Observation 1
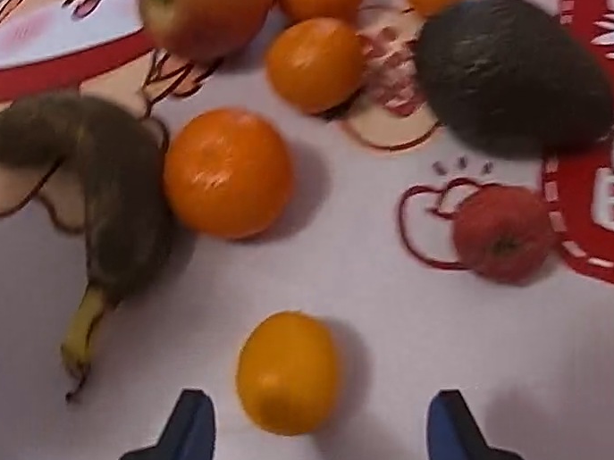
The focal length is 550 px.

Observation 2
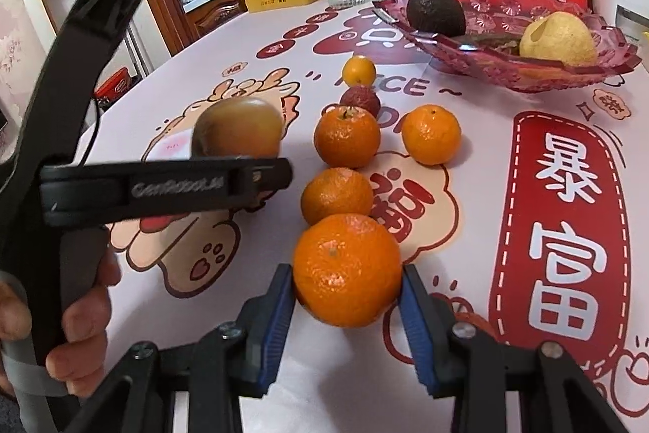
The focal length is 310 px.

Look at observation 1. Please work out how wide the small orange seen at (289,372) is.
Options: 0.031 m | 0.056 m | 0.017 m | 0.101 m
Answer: 0.031 m
